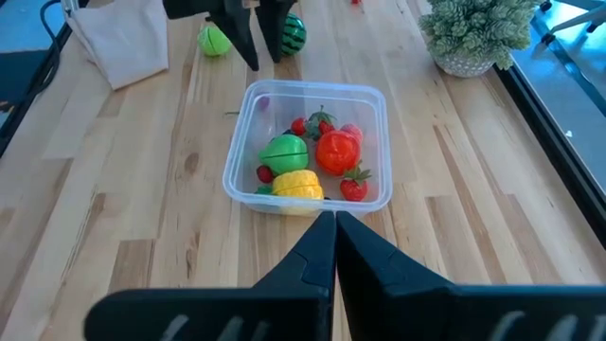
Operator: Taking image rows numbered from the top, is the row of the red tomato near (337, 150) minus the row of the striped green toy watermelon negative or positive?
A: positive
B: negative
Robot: A
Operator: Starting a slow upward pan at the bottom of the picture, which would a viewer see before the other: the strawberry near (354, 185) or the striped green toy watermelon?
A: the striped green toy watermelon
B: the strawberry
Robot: B
